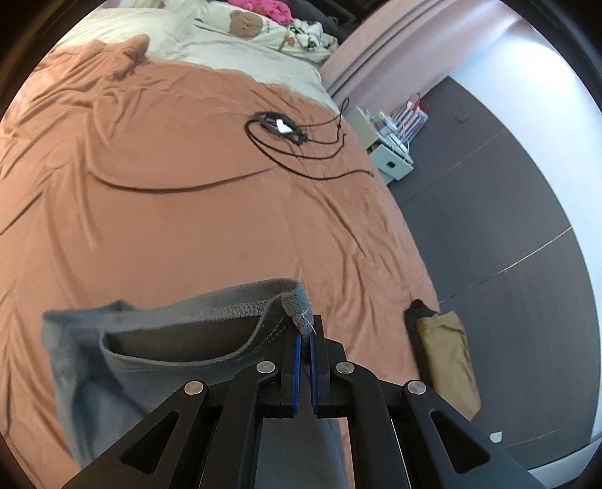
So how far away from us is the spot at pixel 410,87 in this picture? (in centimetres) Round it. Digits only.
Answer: 106
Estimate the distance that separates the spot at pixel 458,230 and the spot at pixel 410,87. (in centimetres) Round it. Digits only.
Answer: 98
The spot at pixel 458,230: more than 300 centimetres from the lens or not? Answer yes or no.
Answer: no
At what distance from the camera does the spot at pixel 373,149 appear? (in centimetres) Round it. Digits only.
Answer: 117
